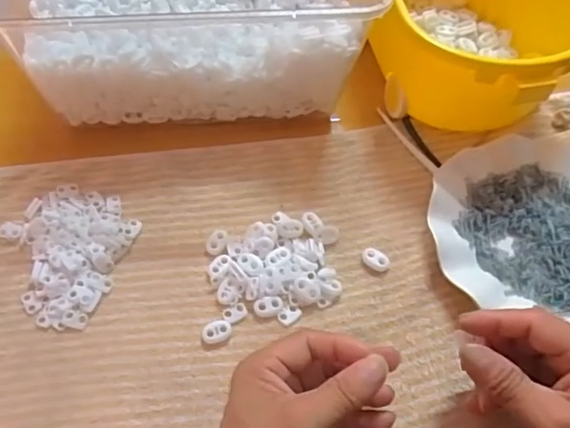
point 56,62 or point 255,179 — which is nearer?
point 56,62

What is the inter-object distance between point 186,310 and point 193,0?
280 millimetres

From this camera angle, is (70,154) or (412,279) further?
(70,154)

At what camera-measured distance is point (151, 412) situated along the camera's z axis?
0.36m

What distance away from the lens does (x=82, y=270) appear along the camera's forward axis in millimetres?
402

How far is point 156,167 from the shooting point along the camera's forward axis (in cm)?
46.7

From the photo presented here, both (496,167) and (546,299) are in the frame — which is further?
(496,167)

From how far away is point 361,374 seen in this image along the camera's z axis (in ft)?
0.99

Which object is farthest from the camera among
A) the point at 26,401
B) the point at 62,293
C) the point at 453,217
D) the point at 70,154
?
the point at 70,154

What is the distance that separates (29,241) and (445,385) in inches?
13.41

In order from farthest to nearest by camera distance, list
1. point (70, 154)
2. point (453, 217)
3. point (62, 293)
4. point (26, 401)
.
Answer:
point (70, 154), point (453, 217), point (62, 293), point (26, 401)

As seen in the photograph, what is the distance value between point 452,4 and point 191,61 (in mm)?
317

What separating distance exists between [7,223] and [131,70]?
0.17 metres

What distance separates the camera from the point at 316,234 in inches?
17.17

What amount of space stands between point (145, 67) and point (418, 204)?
10.07 inches

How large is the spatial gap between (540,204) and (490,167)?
5.0 centimetres

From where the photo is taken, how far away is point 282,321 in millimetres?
398

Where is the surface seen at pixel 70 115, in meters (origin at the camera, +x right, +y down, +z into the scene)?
(-0.195, -0.089, 0.466)

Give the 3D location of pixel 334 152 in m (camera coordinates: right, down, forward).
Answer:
(0.044, -0.055, 0.485)

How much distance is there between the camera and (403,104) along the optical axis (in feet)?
1.63

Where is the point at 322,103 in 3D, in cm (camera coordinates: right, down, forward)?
(3.2, -9.9, 47.9)

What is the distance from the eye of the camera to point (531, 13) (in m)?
0.52

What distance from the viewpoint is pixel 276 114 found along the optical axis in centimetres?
48.4
